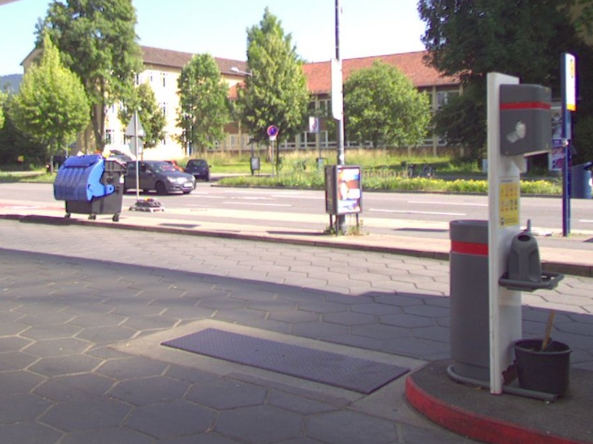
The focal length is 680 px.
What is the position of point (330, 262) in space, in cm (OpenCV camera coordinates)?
(44, 53, 957)

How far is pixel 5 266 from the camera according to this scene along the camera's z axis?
9509 mm

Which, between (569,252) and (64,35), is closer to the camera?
(569,252)

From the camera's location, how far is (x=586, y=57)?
4549cm

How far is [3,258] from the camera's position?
1024cm

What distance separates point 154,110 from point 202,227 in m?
34.2

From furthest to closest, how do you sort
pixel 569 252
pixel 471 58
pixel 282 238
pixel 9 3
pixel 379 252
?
pixel 471 58, pixel 9 3, pixel 282 238, pixel 569 252, pixel 379 252

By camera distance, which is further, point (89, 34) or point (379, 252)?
point (89, 34)

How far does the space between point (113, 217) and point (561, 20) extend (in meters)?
31.1

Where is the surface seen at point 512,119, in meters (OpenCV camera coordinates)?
(12.83, -6.08, 42.55)

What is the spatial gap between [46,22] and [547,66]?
159 feet

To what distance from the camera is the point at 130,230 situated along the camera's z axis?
1369 cm

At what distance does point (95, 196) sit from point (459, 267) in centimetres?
830

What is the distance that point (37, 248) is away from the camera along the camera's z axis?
11373 millimetres

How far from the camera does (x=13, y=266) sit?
958 centimetres

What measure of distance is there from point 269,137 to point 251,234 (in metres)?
26.5

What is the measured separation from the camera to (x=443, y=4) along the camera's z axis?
1593 inches

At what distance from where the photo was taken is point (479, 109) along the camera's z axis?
157ft

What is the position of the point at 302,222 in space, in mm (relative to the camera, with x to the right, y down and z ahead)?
(112, -7, 17577)

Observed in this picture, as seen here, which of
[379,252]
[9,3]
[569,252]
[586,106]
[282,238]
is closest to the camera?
[379,252]

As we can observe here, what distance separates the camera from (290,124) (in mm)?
39980

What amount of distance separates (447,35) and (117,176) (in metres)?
28.6
